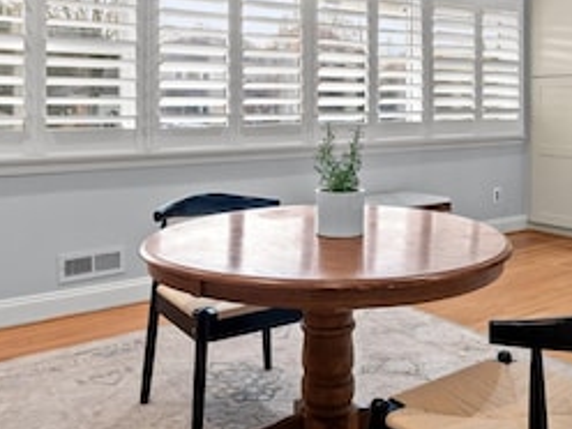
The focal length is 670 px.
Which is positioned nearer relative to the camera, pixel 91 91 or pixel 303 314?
pixel 303 314

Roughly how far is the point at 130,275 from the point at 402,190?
7.06 ft

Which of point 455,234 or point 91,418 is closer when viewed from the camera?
point 455,234

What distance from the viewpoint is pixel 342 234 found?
2068 mm

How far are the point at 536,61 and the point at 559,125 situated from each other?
627mm

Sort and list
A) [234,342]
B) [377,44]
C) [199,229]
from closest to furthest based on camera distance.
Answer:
[199,229] → [234,342] → [377,44]

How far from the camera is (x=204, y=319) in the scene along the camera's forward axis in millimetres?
2205

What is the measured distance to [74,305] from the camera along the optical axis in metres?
3.86

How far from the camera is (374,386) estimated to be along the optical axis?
9.24 feet

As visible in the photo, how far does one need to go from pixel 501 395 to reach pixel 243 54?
9.92ft

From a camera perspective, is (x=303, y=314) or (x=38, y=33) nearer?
(x=303, y=314)

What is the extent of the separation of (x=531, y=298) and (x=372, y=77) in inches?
75.9

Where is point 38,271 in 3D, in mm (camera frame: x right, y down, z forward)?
(-1293, 271, 3767)

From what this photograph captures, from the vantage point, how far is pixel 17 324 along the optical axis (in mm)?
3718

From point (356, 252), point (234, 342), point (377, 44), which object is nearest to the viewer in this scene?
point (356, 252)

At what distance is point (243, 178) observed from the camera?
4328mm

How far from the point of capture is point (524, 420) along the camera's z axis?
1.52 m

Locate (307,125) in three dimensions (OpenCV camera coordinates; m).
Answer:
(0.16, -0.62, 4.53)

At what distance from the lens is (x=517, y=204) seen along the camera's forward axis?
5.93 metres

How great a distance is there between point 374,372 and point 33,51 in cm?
235

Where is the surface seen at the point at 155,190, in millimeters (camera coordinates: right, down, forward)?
(-748, -164, 4031)

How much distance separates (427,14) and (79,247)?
309 cm

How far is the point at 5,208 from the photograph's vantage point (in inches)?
143
